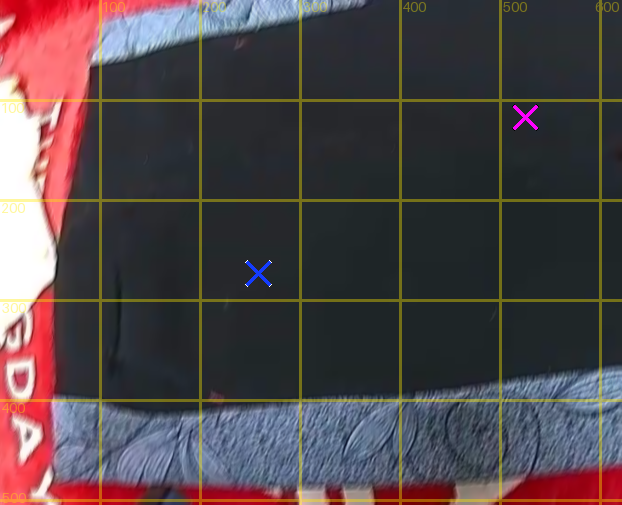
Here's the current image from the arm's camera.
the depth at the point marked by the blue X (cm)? About 32.7 cm
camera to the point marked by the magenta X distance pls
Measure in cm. About 30.5 cm
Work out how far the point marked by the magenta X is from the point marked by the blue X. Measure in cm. About 18.0 cm
